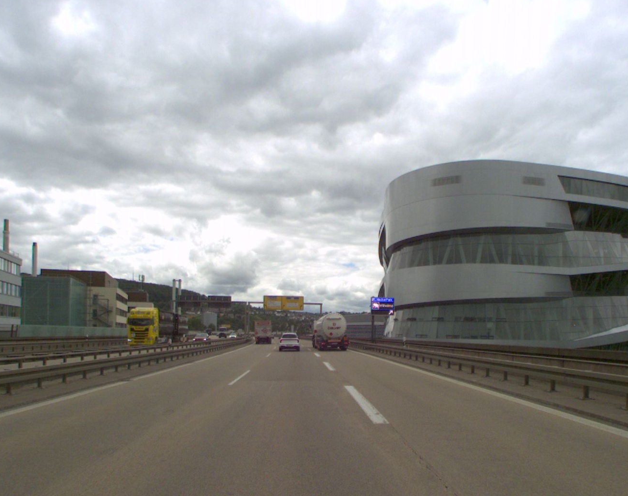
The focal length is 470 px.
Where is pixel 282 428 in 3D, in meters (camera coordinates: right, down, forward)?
(-0.52, 2.89, 7.22)

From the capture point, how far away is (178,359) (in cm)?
2594

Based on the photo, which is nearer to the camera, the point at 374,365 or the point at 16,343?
the point at 374,365

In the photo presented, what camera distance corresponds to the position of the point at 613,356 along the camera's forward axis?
33.9 feet

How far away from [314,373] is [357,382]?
3650 millimetres

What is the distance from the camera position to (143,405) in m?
9.60

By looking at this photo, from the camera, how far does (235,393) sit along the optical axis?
37.8ft

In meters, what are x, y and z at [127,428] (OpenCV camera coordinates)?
(-3.09, 2.91, 7.21)

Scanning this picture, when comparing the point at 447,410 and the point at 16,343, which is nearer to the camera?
the point at 447,410

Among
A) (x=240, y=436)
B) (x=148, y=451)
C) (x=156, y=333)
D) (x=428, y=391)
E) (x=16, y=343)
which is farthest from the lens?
(x=156, y=333)

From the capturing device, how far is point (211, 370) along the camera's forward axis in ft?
61.5

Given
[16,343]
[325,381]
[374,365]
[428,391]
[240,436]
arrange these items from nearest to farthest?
[240,436], [428,391], [325,381], [374,365], [16,343]

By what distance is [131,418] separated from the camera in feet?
26.4

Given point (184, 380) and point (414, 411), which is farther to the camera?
point (184, 380)

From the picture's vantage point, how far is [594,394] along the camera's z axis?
32.9ft

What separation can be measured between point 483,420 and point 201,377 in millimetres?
10877

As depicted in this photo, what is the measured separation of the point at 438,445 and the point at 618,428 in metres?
3.18

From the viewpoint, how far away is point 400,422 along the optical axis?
7.56 m

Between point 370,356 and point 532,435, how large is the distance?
22.3 m

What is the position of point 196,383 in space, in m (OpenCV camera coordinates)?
(-3.70, 4.18, 14.05)

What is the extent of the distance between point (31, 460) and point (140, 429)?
6.50ft

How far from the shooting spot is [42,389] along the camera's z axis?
463 inches

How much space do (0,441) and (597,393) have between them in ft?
38.2
